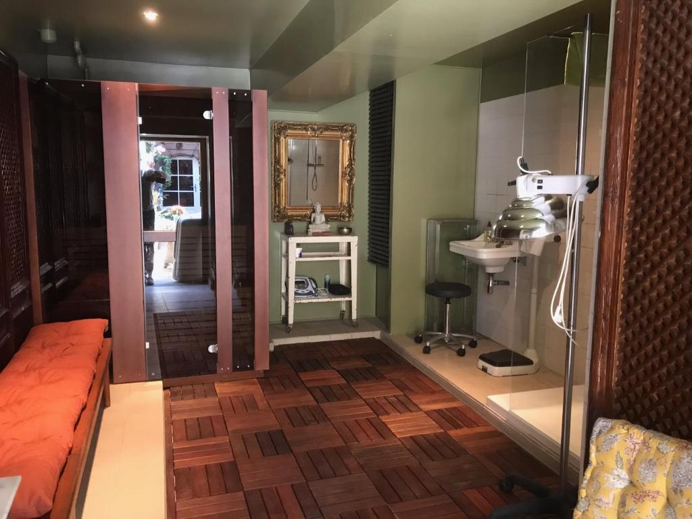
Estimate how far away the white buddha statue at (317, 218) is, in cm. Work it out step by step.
Edges: (317, 202), (317, 233)
Actual size ≈ 30.6 cm
Size in pixels = 233 − 202 = 31 px
Focal length ≈ 580 px
Distance = focal length × actual size / size in pixels = 580 × 30.6 / 31 = 572.5 cm
